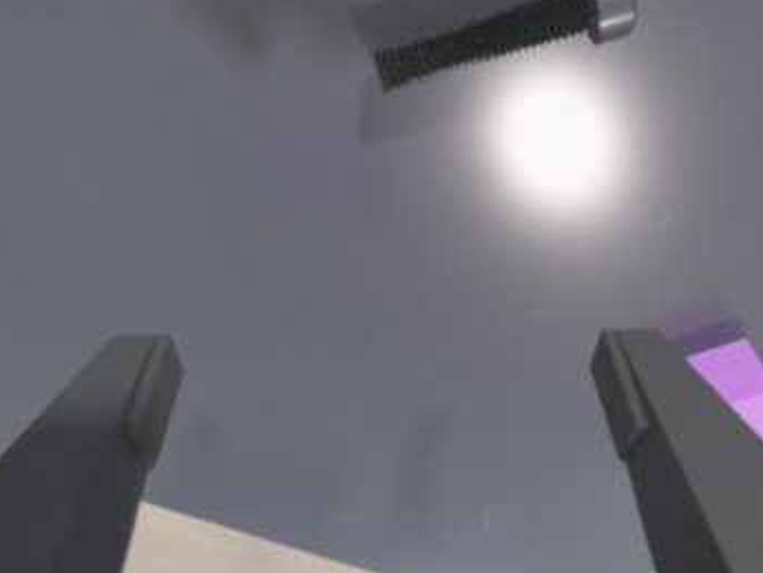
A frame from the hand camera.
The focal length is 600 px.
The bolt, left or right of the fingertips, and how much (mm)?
right by 27 mm
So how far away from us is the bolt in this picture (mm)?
120 mm
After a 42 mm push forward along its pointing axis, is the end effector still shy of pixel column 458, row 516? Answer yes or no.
yes
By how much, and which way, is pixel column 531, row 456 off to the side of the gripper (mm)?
right by 59 mm
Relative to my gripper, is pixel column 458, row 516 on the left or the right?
right
